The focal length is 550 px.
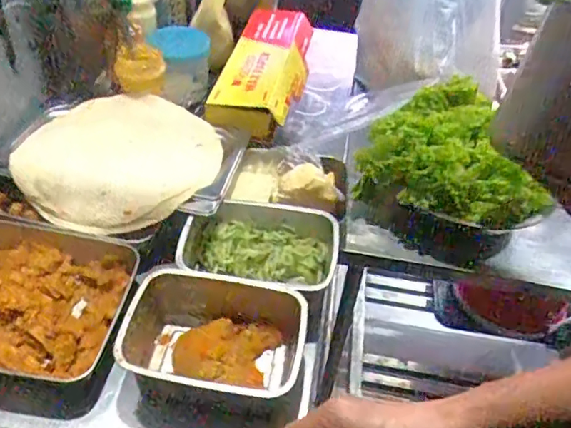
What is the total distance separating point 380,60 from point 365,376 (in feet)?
2.447

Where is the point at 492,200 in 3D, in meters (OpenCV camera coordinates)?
(0.271, -0.017, 0.730)

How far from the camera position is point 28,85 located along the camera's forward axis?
795mm

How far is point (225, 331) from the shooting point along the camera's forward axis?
2.023 ft

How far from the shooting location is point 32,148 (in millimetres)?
762

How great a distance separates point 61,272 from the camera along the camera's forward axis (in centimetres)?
67.1

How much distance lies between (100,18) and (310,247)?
0.483 m

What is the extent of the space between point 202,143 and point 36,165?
0.760 feet

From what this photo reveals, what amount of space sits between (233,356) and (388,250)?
0.290 m

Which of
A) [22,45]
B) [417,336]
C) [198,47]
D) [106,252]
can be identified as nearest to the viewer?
[106,252]

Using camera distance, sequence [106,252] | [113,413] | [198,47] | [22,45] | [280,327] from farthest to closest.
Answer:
[198,47]
[22,45]
[106,252]
[280,327]
[113,413]

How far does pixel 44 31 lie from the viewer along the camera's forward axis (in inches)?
31.74

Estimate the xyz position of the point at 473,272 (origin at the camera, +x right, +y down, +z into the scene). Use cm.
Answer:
(26.3, 8.1, 77.9)

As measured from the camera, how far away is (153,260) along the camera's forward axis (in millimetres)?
691

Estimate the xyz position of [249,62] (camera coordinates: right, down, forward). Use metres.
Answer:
(-0.061, -0.254, 0.915)

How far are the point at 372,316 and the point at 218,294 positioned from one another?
1.138 m

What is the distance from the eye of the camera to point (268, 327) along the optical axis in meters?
0.628

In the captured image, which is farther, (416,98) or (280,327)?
(416,98)

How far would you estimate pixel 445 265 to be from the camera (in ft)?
2.547

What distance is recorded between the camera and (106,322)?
0.623 meters

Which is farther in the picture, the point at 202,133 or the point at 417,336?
the point at 417,336

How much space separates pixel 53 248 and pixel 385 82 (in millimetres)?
696

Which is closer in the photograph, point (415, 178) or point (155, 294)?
point (155, 294)
